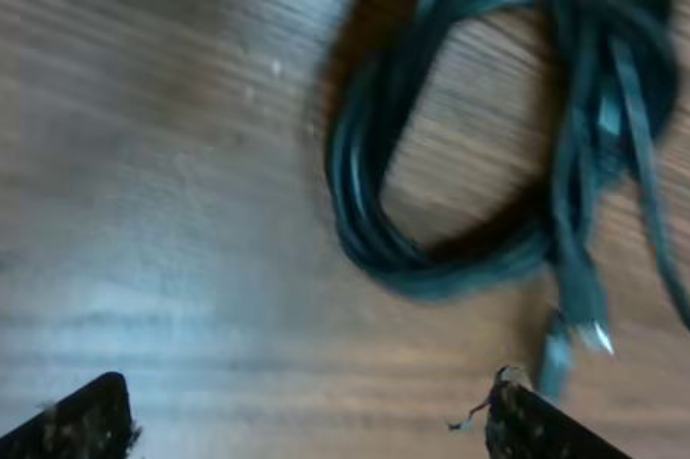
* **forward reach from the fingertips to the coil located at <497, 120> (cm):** 8.7
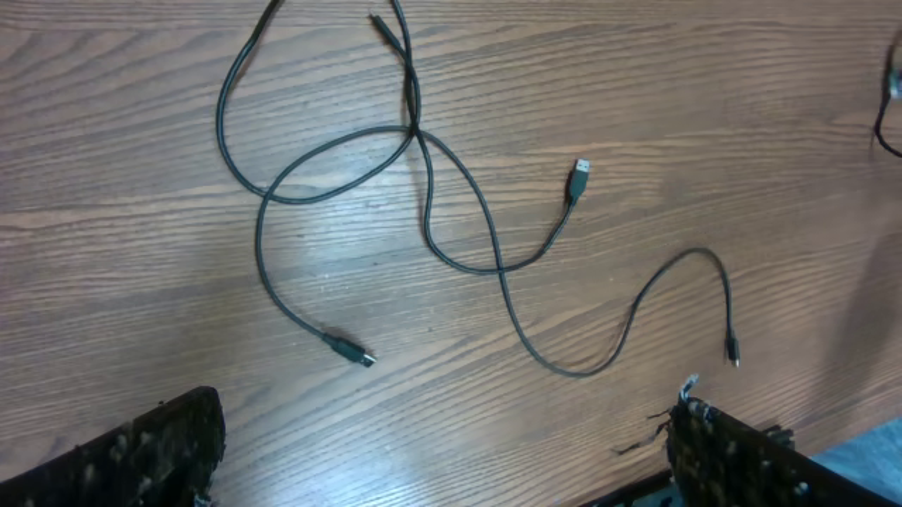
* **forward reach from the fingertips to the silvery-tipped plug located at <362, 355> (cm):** 24.1
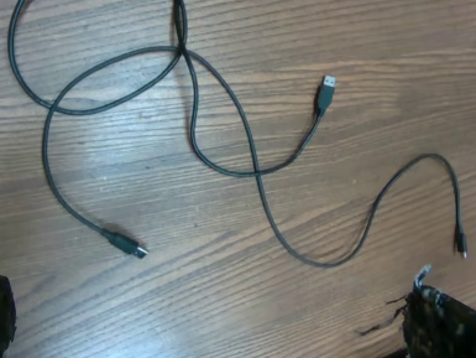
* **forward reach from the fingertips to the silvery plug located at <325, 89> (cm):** 37.3
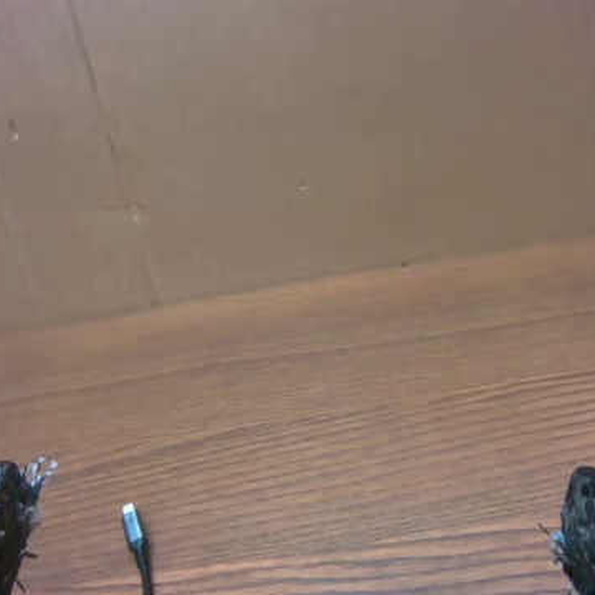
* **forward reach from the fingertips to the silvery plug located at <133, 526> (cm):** 16.4
